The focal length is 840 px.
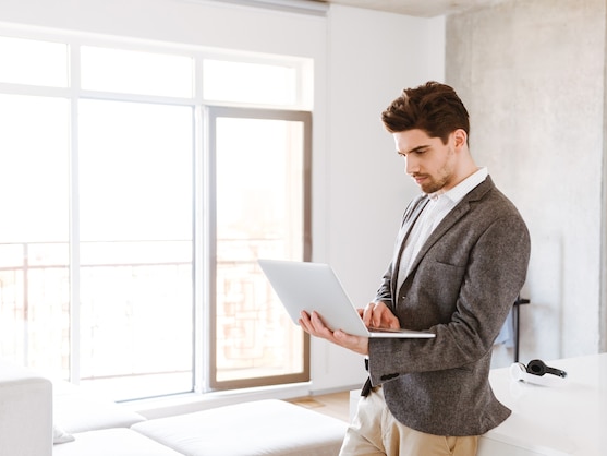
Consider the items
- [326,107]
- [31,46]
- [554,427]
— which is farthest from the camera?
[326,107]

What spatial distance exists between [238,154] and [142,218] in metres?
0.79

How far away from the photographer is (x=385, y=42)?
625 centimetres

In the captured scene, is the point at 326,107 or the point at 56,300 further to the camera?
the point at 326,107

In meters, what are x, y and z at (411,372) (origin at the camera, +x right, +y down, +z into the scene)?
(0.23, 0.31, 1.83)

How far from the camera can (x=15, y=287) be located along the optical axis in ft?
16.1

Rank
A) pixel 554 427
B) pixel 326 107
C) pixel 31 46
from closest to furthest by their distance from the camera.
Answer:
pixel 554 427 < pixel 31 46 < pixel 326 107

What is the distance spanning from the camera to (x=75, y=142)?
16.6 feet

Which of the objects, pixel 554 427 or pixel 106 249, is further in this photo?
pixel 106 249

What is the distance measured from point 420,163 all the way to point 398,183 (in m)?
4.53

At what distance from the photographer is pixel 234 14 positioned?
218 inches

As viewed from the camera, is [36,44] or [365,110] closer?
[36,44]

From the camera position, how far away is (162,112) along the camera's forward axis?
5.43 metres

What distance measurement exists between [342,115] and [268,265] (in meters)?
4.21

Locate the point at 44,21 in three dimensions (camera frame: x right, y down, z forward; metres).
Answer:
(-1.48, -1.18, 4.85)

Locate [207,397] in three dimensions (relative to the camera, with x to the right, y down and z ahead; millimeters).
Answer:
(-622, 1099, 5486)

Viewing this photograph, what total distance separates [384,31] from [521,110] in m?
1.25

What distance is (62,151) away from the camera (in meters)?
5.06

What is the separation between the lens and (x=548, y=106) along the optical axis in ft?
17.8

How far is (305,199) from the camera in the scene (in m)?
5.93

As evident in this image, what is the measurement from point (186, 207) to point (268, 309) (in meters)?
0.92

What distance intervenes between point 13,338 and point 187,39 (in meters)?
2.11

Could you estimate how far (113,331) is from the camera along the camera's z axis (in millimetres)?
5307
